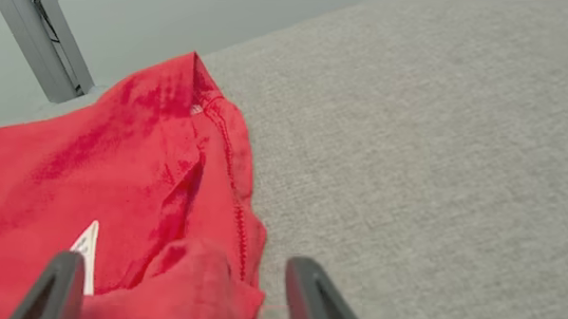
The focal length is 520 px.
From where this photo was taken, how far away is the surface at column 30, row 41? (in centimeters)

The depth is 58.7 cm.

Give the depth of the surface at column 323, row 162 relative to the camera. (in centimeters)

Estimated at 22.5 cm.

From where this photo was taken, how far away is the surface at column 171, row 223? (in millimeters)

195 mm.

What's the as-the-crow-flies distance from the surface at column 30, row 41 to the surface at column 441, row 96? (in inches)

roughly 20.0 in

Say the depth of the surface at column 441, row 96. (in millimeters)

The surface at column 441, row 96 sits about 253 mm away.

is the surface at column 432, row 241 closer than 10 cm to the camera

Nope

